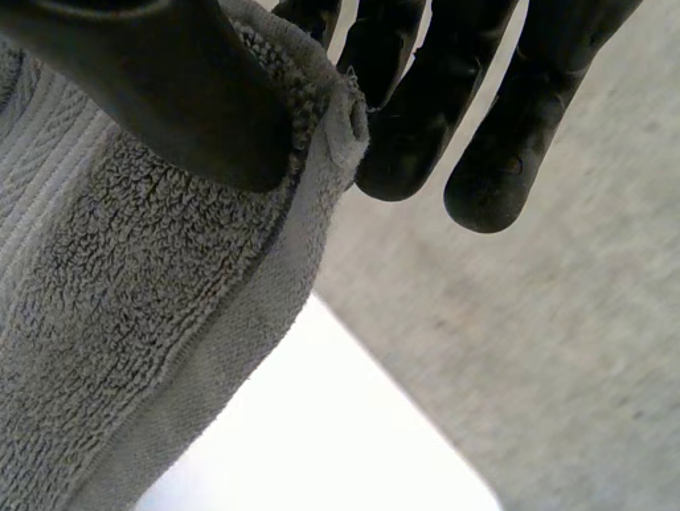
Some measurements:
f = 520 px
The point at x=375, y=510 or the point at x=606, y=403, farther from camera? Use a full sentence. Between the point at x=606, y=403 and the point at x=375, y=510, the one that lies farther from the camera is the point at x=606, y=403.
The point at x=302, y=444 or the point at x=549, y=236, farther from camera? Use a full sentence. Between the point at x=549, y=236 and the point at x=302, y=444, the one that lies farther from the camera is the point at x=549, y=236.
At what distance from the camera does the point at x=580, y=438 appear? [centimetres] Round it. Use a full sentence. From the viewpoint of this photo, the point at x=580, y=438 is 67 cm away.
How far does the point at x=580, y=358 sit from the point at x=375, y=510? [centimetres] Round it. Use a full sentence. The estimated distance from the point at x=580, y=358 to the point at x=375, y=510 is 31 cm.
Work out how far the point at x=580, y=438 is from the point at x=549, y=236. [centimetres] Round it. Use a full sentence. The actual distance between the point at x=580, y=438 and the point at x=549, y=236 is close to 26 cm.
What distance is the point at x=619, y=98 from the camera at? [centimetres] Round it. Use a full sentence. As far as I can tell, the point at x=619, y=98 is 59 cm from the camera.
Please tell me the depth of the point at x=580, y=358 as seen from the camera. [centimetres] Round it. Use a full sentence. The point at x=580, y=358 is at a depth of 65 cm.
